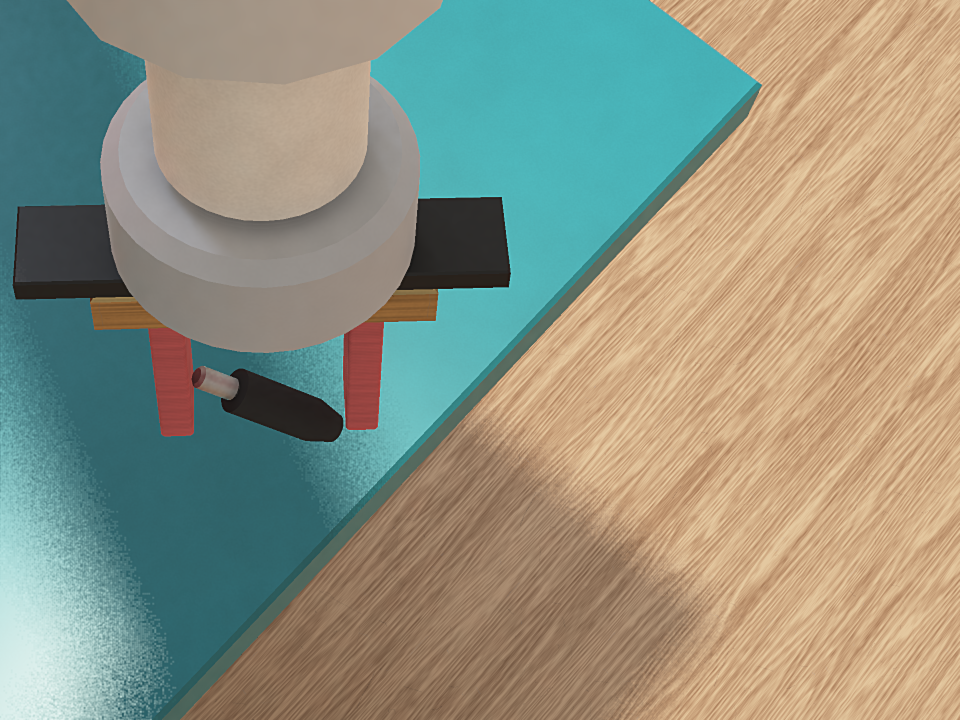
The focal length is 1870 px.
Operator: Estimate the depth separation of the plug at (271, 404) relative to the surface at (353, 320). Answer in a sentence.
Robot: The plug at (271, 404) sits 6.6 cm further back.
Operator: Estimate the depth separation of the surface at (7, 508) relative to the surface at (365, 330). Answer in a sentence.
Robot: The surface at (7, 508) sits 21.5 cm further back.
Operator: Estimate the depth separation of the surface at (477, 646) relative to the surface at (239, 224). Answer in a sentence.
Robot: The surface at (477, 646) sits 94.2 cm further back.
Operator: Estimate the camera's range to the surface at (127, 279). Answer in a sentence.
Robot: That's 37.8 cm.
Operator: What's the camera depth reading for the surface at (219, 205)? Answer in a sentence.
Robot: It's roughly 35.6 cm from the lens.
Operator: Distance from the plug at (271, 404) to the surface at (239, 224)? Tell me briefly.
Robot: 9.1 cm or so.
Operator: Taking depth into account, what's the distance between the surface at (7, 508) and the surface at (353, 320)? Tell me briefly.
Robot: 28.8 cm or so.
